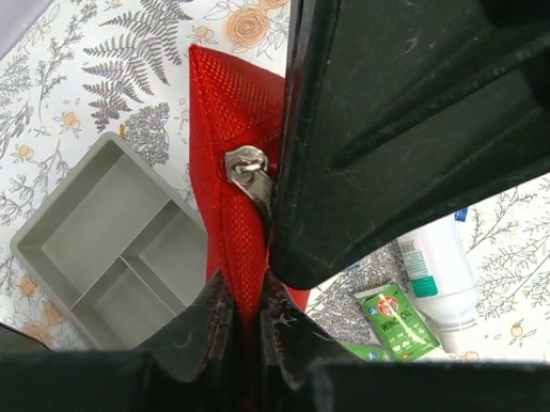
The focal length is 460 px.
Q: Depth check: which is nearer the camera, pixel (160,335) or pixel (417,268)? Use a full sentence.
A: Comparing how far pixel (160,335) and pixel (417,268) are from the camera, the nearer is pixel (160,335).
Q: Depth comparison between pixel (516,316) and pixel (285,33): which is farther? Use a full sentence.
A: Given pixel (516,316) and pixel (285,33), the farther one from the lens is pixel (285,33).
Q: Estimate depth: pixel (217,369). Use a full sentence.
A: The photo places pixel (217,369) at a depth of 6.7 cm.
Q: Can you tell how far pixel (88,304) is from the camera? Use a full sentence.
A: The range from the camera to pixel (88,304) is 40.1 cm.
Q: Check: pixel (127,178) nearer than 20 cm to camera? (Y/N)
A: N
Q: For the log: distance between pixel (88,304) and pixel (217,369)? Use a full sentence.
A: Taking depth into account, pixel (88,304) and pixel (217,369) are 37.6 cm apart.
